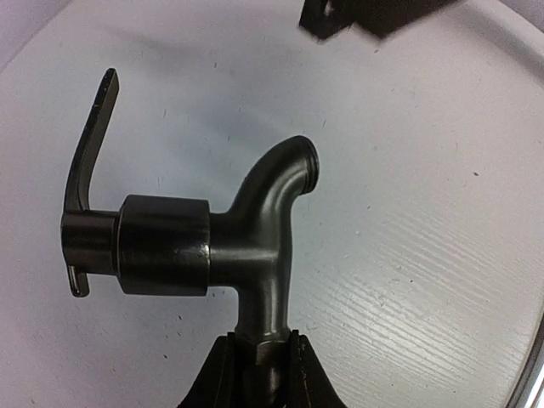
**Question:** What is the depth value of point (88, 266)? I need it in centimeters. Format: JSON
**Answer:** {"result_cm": 7.2}

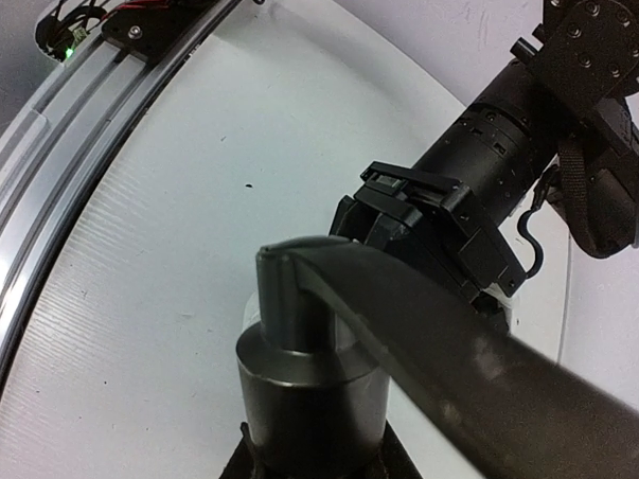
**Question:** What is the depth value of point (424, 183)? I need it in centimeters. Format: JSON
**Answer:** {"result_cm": 15.2}

